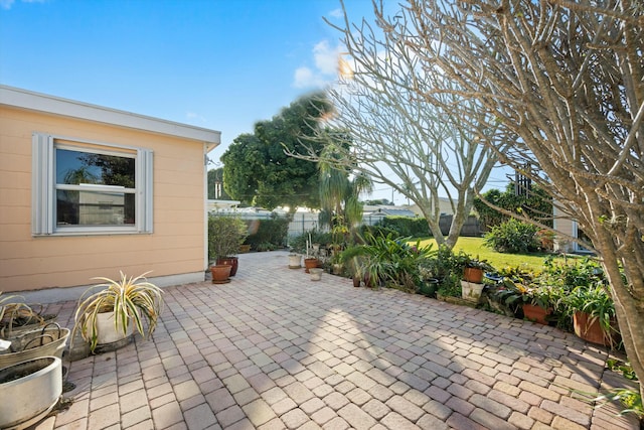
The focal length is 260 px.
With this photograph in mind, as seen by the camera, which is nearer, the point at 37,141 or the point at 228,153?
the point at 37,141

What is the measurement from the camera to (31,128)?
416cm

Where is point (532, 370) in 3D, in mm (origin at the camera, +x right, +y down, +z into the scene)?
(1997, 1468, 2480)

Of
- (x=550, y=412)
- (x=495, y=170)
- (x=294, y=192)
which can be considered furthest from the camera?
(x=294, y=192)

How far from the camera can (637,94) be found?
1306mm

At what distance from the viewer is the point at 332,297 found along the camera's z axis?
4750 mm

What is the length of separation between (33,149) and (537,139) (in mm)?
6367

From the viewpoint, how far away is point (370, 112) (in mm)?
5957

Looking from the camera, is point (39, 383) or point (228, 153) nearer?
point (39, 383)

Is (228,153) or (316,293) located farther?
(228,153)

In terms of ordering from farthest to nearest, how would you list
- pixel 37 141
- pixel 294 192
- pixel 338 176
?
pixel 294 192, pixel 338 176, pixel 37 141

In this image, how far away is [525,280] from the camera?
4.35m

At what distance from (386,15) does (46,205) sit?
5.66 m

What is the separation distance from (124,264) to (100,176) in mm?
1666

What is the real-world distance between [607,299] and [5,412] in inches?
211

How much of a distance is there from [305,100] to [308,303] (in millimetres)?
11348

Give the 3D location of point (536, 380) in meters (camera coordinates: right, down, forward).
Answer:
(1.91, 1.47, 2.33)

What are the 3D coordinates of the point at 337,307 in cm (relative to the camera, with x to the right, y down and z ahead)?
(25, 148, 418)

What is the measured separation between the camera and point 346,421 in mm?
1829

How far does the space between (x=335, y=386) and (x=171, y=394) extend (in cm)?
134

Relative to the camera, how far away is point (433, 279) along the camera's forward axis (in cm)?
487

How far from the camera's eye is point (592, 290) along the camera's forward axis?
125 inches

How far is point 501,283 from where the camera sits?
416 cm
